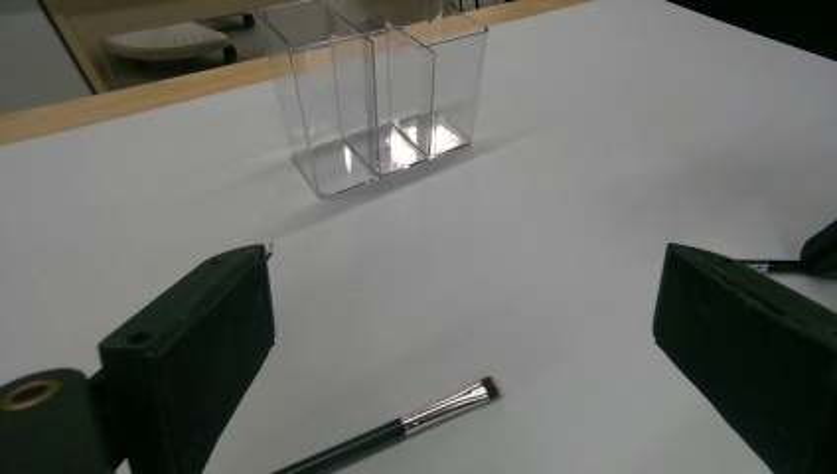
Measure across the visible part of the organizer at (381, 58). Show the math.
Actual size ≈ 13.1 cm
Edges: (281, 105), (483, 59)
Size in pixels = √((483 - 281)² + (105 - 59)²) = 207 px
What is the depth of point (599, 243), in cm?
26.2
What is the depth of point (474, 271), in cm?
24.5
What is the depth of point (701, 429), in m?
0.19
